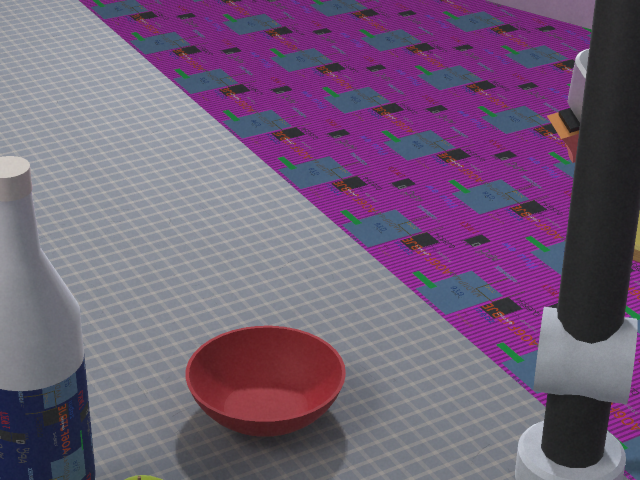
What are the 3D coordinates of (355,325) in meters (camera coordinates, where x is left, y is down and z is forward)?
(-0.033, 0.079, 1.259)

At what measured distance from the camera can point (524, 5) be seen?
13.056 feet

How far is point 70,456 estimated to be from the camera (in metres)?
0.968

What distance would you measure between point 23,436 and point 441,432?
0.356 m

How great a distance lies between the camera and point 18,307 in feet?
2.959

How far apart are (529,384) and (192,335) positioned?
1313mm

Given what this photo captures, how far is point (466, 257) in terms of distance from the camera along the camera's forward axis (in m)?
2.815

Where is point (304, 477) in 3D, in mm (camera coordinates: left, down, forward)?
(12, 187, 1078)

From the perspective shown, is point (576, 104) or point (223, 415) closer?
point (223, 415)

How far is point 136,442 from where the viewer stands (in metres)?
1.112

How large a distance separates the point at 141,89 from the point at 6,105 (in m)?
0.165

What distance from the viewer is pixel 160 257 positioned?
1356 mm

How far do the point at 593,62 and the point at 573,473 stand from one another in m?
0.315

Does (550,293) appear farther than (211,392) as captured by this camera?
Yes

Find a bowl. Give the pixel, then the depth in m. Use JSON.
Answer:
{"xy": [265, 379], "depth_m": 1.177}

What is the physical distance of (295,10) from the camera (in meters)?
3.969

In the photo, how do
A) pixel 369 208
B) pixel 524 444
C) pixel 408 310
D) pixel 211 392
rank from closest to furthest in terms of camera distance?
1. pixel 524 444
2. pixel 211 392
3. pixel 408 310
4. pixel 369 208

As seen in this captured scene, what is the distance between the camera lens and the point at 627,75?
2.995 ft
